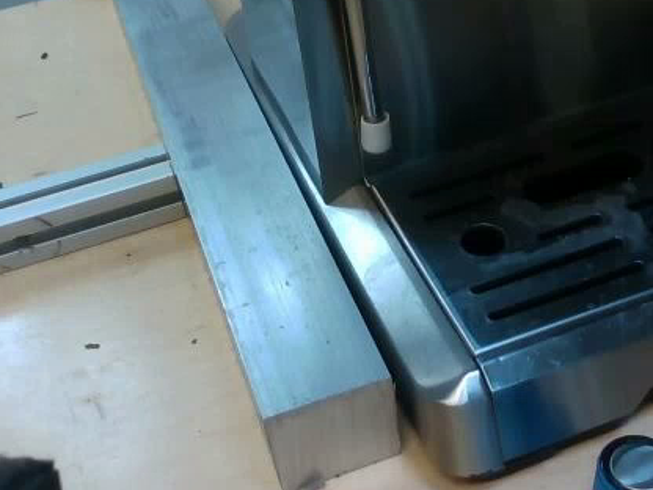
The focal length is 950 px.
### Looking at this photo, what's the depth of point [342, 299]? (Unit: cm)
Looks like 38.2 cm.

### Camera distance of the desk seen at [38, 420]? (Unit: cm)
Estimated at 42.5 cm.

### Compare point [474, 192] with point [25, 478]: which one is closer to the camera?
Should be point [25, 478].

### I need the actual distance from the desk seen at [38, 420] to the slotted drip tray seen at [634, 239], not the on-screen one. (Unit: cm)
Roughly 26.7 cm.

### Is the espresso machine seen at [556, 11] in excess of 32 cm from the lens? Return a boolean.
True

### Report the depth value at point [616, 40]. (Unit: cm)
Around 42.2 cm.

### As seen in the photo, which lies farther from the camera: point [115, 220] or the slotted drip tray seen at [634, 239]?
Point [115, 220] is further.

### I'm wondering how far point [328, 58] is from the espresso machine seen at [556, 11]. (Unit: cm)
Around 9.9 cm.

